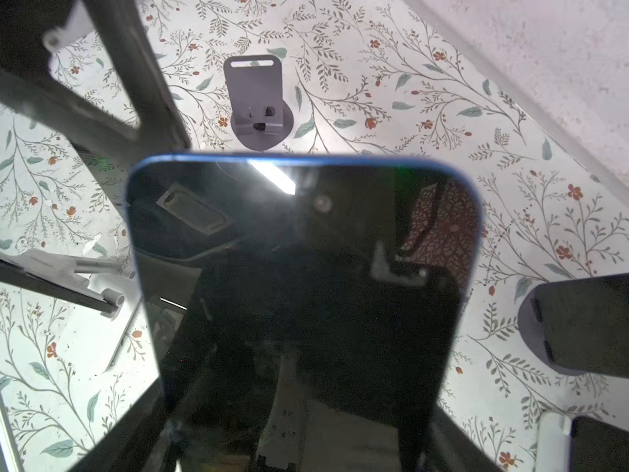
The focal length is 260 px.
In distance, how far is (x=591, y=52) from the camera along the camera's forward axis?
1.108 ft

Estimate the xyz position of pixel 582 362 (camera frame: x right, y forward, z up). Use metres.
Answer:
(0.224, 0.252, -0.099)

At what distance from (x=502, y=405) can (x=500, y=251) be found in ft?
0.49

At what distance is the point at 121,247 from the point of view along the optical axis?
0.30 metres

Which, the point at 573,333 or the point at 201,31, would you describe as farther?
the point at 201,31

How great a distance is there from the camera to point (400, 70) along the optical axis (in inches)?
15.11

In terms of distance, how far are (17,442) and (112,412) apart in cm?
10.1

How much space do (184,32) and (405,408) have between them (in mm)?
514

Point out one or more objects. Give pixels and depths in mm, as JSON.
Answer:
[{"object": "empty grey phone stand", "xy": [258, 102], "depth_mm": 286}]

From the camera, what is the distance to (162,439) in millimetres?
71

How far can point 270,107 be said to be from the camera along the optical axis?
29.7 centimetres

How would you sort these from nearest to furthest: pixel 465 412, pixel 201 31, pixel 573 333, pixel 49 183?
pixel 573 333 < pixel 465 412 < pixel 49 183 < pixel 201 31

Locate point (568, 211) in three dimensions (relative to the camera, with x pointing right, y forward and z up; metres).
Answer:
(0.297, 0.347, 0.028)

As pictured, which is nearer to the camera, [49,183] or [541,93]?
[49,183]

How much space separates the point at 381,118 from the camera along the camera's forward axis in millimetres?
364

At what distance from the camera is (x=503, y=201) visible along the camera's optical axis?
0.34 meters

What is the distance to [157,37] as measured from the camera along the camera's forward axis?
1.241ft

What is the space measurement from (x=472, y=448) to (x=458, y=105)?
0.41 metres
